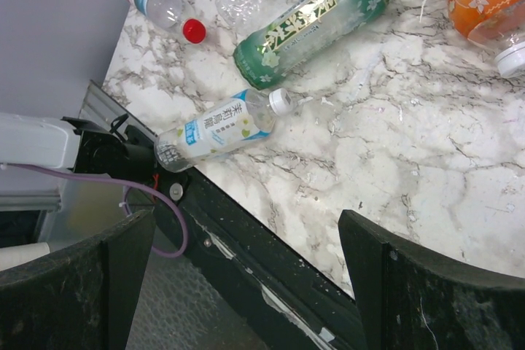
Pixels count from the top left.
What is the lateral distance, with direction, from the gripper tips to the green-labelled bottle at pixel <317, 21>?
a. 0.07 m to the right
b. 0.07 m to the left
a
How far is it, along the gripper's heading, from the fingertips to the green-labelled bottle at pixel <317, 21>?
a. 0.25 m
b. 0.15 m
a
